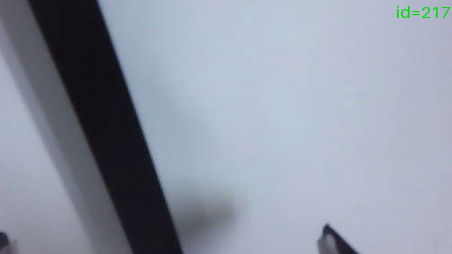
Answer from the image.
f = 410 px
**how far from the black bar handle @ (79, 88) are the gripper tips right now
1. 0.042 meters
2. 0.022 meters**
1.

